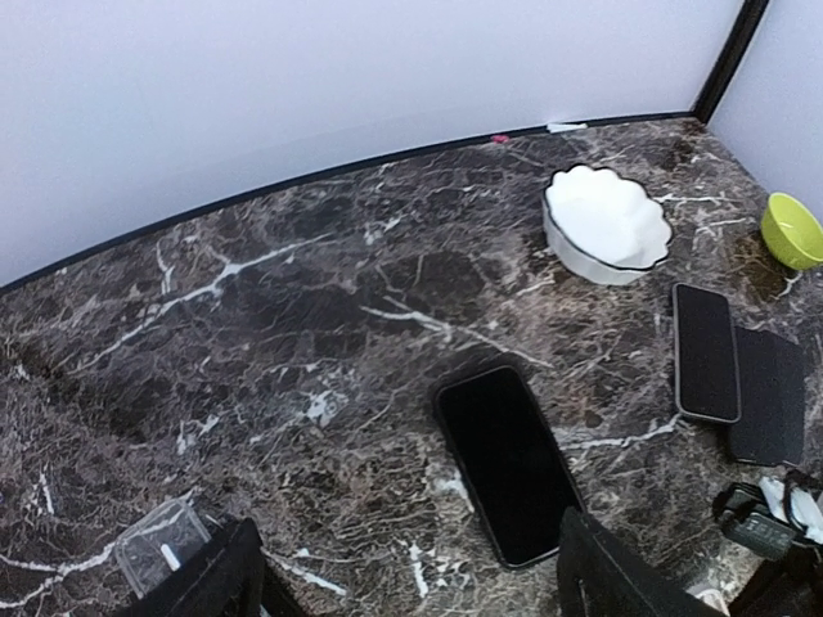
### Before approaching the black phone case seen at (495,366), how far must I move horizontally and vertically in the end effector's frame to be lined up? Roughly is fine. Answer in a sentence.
Aligning the claw with the black phone case seen at (495,366) in gripper coordinates takes 0.07 meters right and 0.10 meters down.

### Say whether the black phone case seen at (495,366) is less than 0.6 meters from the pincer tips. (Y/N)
Y

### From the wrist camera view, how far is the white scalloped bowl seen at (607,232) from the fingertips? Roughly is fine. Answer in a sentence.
The gap from the gripper tips to the white scalloped bowl seen at (607,232) is around 0.41 meters.

